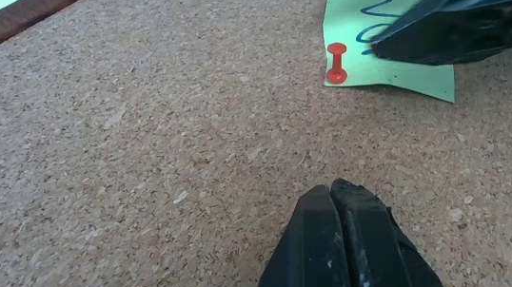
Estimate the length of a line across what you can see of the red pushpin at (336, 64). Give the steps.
Real span ≈ 1.4 cm
Opposite edges: (336, 43), (336, 83)
Span in the image = 83 − 43 = 40 px
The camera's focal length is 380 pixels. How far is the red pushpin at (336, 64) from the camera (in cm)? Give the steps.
Distance = focal length × real span / span in the image = 380 × 1.4 / 40 = 13.3 cm
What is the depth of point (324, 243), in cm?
6.9
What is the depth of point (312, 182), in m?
0.11
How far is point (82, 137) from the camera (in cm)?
11.8
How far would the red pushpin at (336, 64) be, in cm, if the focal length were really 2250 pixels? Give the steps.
Distance = focal length × real span / span in the image = 2250 × 1.4 / 40 = 78.8 cm
